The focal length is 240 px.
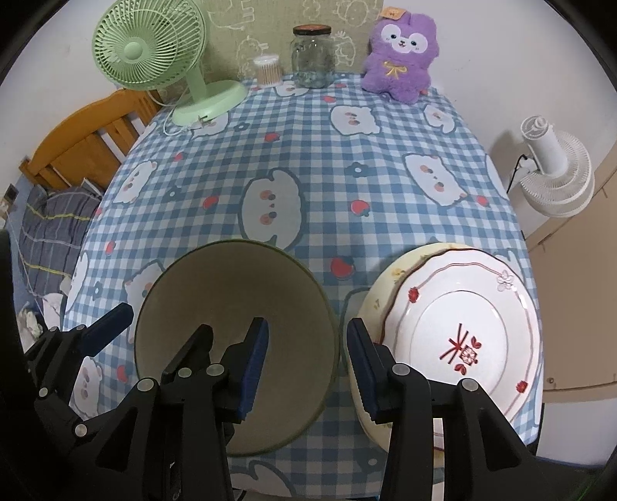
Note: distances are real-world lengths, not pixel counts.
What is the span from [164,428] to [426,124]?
491 mm

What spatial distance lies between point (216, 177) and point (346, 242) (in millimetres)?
201

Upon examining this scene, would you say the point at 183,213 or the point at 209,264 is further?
the point at 183,213

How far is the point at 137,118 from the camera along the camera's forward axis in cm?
46.5

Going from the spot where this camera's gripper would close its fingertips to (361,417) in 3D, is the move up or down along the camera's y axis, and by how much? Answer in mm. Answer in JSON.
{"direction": "down", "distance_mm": 77}

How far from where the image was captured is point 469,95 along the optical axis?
39.3 cm

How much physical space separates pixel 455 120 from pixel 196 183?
0.466 meters

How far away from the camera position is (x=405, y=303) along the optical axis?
0.563 ft

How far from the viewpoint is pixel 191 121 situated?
1.163ft

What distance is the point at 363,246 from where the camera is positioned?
24.5 centimetres

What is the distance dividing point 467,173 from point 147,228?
0.479 meters

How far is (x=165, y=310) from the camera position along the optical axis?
5.62 inches

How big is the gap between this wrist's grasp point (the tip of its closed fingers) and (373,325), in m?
0.066

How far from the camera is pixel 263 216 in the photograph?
0.267 metres

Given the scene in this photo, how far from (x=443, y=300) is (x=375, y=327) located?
7.7cm

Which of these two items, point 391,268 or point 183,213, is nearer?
point 391,268

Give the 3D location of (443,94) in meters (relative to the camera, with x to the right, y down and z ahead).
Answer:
(0.329, -0.411, 0.390)

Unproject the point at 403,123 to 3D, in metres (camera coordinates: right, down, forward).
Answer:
(0.166, -0.245, 0.334)

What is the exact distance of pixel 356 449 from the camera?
6.60 inches

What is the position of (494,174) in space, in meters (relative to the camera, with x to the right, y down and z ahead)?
(0.308, -0.150, 0.280)

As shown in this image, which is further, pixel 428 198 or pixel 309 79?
pixel 309 79

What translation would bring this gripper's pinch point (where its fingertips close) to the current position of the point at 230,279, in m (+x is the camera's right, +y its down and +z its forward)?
(-0.055, -0.026, 0.033)

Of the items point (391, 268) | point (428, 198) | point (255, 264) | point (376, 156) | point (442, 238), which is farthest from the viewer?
point (376, 156)

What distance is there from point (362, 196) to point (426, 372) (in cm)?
20.5

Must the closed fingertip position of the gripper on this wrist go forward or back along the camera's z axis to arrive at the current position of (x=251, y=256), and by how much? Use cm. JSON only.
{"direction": "forward", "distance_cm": 2.5}

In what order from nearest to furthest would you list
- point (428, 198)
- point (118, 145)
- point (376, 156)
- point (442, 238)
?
1. point (442, 238)
2. point (428, 198)
3. point (376, 156)
4. point (118, 145)

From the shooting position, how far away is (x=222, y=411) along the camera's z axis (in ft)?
0.201
